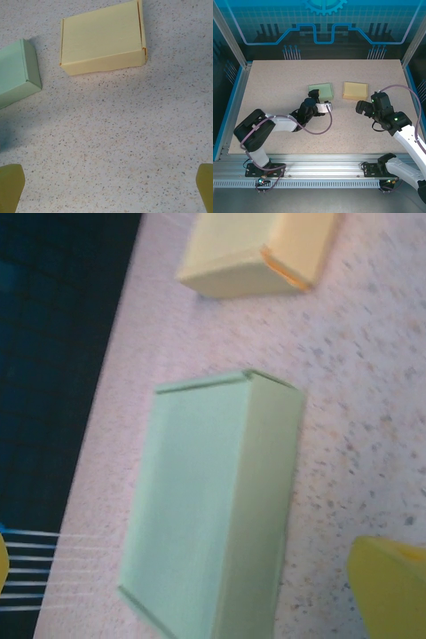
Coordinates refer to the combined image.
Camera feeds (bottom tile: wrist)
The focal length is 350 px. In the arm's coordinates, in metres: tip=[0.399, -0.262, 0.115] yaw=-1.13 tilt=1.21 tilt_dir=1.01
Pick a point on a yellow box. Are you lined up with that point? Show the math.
Yellow box: pixel (256, 253)
Going straight down, the gripper lands at: (378, 565)
Gap right in the picture ≈ -0.005 m
Gap up in the picture ≈ 0.161 m
Picture right, in the arm's axes = (cos(yaw), sin(yaw)) = (cos(-1.13), sin(-1.13)) = (0.427, -0.904)
Picture up, in the arm's axes = (-sin(yaw), cos(yaw)) = (0.904, 0.427)
Move = gap right × picture right + gap up × picture up = -0.005 × (0.427, -0.904) + 0.161 × (0.904, 0.427) = (0.143, 0.073) m
Target = tip + move = (0.399, -0.262) + (0.143, 0.073) = (0.542, -0.189) m
Length of the move = √(0.143² + 0.073²) = 0.161 m
Lined up (within 0.02 m)? 0.161 ≥ 0.02, so no
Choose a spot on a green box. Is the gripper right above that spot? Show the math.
Green box: pixel (215, 515)
Going straight down, the gripper lands at: (378, 565)
Gap right in the picture ≈ -0.056 m
Gap up in the picture ≈ 0.025 m
Picture right, in the arm's axes = (cos(yaw), sin(yaw)) = (cos(-1.13), sin(-1.13)) = (0.427, -0.904)
Picture up, in the arm's axes = (-sin(yaw), cos(yaw)) = (0.904, 0.427)
Move = gap right × picture right + gap up × picture up = -0.056 × (0.427, -0.904) + 0.025 × (0.904, 0.427) = (-0.001, 0.061) m
Target = tip + move = (0.399, -0.262) + (-0.001, 0.061) = (0.398, -0.201) m
Length of the move = √((-0.001)² + 0.061²) = 0.061 m
Lined up (within 0.02 m)? 0.061 ≥ 0.02, so no
